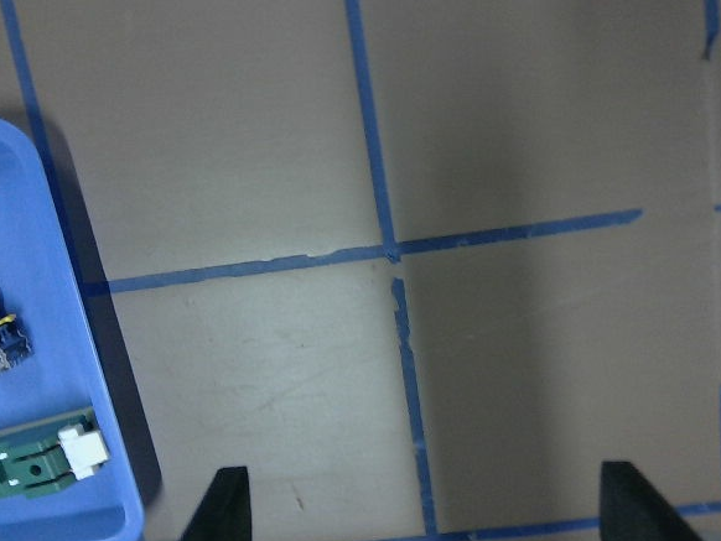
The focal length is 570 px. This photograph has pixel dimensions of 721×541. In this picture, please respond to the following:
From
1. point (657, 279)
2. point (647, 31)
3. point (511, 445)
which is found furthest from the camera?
point (511, 445)

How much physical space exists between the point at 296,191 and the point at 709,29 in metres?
0.31

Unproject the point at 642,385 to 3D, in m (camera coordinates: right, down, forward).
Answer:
(0.216, 0.089, 0.435)

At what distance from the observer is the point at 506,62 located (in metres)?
0.40

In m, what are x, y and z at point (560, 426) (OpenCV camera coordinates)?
(0.156, 0.122, 0.444)

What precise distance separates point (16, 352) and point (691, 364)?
1.673ft

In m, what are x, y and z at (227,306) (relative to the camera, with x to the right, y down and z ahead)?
(-0.100, 0.027, 0.437)

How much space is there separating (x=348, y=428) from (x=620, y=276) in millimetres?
236

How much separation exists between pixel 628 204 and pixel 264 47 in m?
0.28

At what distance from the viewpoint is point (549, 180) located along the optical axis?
409 millimetres

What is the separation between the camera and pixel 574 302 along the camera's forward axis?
1.396ft

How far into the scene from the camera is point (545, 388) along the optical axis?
43.9 centimetres

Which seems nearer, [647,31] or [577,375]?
[647,31]

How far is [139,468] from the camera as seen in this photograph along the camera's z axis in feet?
1.53

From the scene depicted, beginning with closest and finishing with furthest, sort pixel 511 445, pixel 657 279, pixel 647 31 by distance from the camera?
pixel 647 31 < pixel 657 279 < pixel 511 445

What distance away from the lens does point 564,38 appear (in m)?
0.39

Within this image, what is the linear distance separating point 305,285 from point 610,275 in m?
0.23

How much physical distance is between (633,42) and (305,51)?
0.742 feet

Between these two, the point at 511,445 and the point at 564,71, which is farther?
the point at 511,445

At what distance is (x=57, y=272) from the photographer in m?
0.41

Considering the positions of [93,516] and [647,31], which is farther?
[93,516]

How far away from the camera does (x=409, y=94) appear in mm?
402

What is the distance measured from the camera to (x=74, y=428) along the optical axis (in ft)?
1.38
